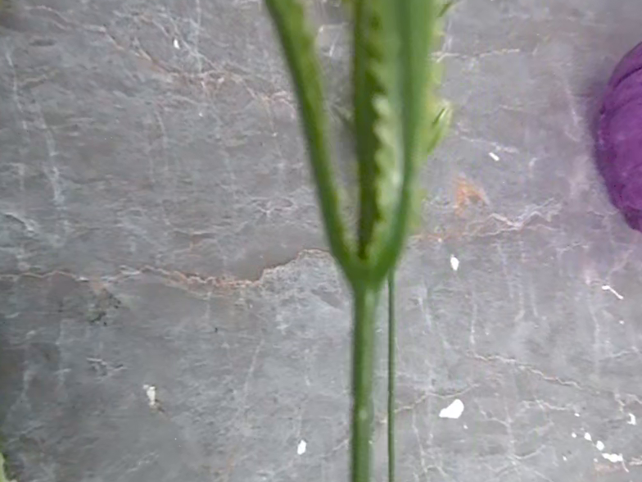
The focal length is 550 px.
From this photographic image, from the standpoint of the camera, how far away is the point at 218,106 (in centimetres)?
18.4

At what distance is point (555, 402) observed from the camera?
9.06 inches

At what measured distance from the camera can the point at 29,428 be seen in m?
0.142

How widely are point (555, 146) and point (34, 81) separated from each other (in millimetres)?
216

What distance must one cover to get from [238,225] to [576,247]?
6.57 inches

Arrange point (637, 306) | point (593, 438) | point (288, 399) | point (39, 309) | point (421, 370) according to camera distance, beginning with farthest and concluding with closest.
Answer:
point (637, 306), point (593, 438), point (421, 370), point (288, 399), point (39, 309)

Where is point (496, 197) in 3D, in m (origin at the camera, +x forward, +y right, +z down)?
(0.237, 0.077, -0.016)

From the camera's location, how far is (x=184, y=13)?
0.185m

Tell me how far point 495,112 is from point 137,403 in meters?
0.186

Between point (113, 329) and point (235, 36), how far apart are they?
0.322 feet

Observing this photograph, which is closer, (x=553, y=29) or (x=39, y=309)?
(x=39, y=309)

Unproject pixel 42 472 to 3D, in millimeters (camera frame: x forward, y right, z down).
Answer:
(140, -71, 56)

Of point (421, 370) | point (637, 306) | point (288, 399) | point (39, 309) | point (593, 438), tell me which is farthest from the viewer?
point (637, 306)

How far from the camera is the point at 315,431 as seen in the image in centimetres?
17.6

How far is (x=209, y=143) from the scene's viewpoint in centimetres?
18.0

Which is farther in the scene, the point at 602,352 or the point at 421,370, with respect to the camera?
the point at 602,352

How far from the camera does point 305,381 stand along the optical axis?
7.03 inches

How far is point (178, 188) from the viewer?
0.172 m

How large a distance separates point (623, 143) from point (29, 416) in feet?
0.866

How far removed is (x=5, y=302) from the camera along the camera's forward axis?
0.145m

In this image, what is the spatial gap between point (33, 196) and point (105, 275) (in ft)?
0.087

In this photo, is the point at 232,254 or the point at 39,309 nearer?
the point at 39,309

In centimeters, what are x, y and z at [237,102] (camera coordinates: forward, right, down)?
(18.7, -2.7, -4.2)
